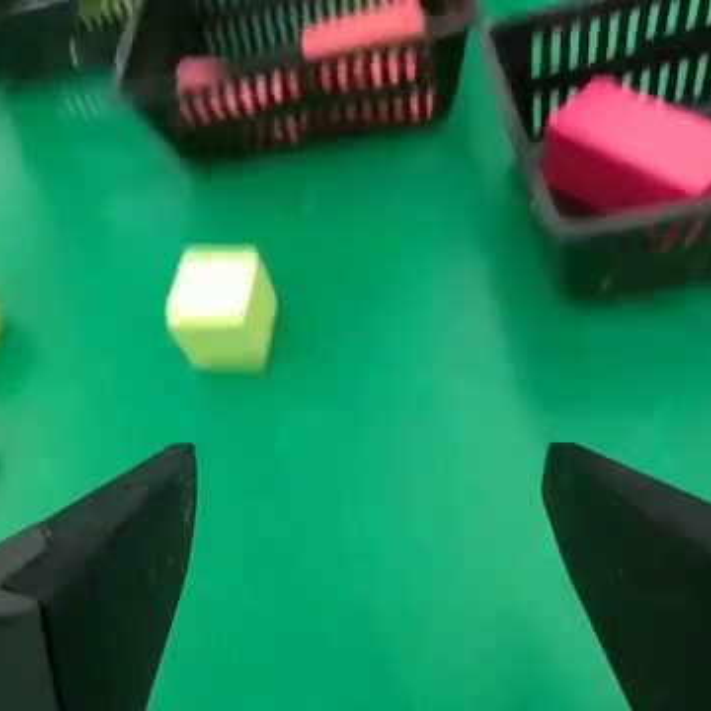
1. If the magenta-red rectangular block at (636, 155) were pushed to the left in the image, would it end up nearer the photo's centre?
yes
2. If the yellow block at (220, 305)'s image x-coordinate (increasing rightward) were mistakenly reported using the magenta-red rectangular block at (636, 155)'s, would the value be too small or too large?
too large
